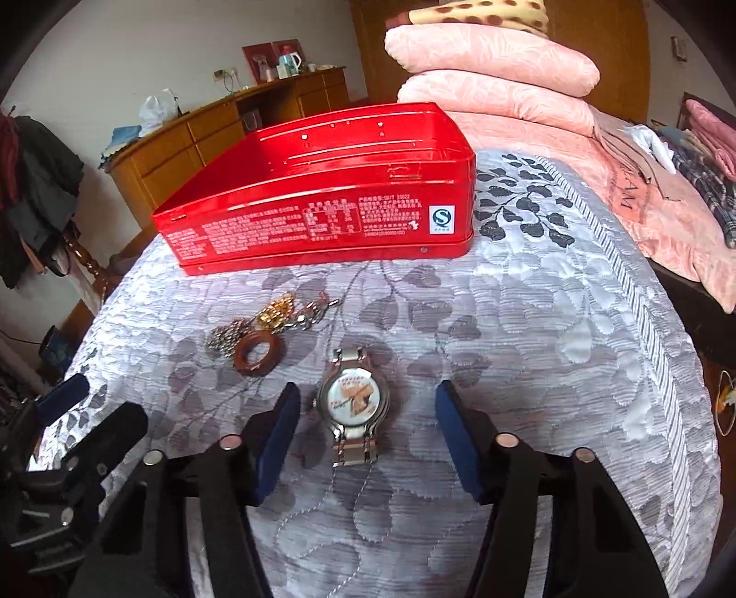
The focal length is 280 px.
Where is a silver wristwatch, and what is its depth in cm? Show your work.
Location: (351, 401)
Endpoints: (318, 409), (388, 402)
Apparent span = √((388 - 318)² + (409 - 402)²) = 70 px
True span ≈ 2.9 cm
Distance from the camera = focal length × true span / apparent span = 280 × 2.9 / 70 = 11.6 cm
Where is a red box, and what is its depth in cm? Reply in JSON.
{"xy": [371, 181], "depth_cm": 14.4}
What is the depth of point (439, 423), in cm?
10.5
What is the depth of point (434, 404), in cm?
12.1
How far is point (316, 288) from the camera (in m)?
0.182
